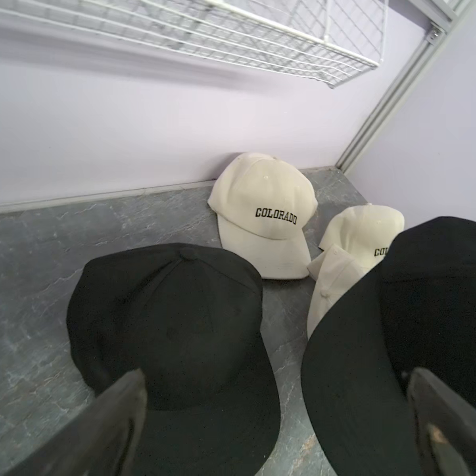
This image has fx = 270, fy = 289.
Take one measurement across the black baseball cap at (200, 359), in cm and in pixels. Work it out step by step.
Actual size ≈ 19.6 cm
Edge pixels: (83, 377), (265, 350)
Apparent size = sqrt((265 - 83)^2 + (377 - 350)^2) = 184 px
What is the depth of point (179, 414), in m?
0.26
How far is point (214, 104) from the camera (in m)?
0.44
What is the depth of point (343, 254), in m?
0.43
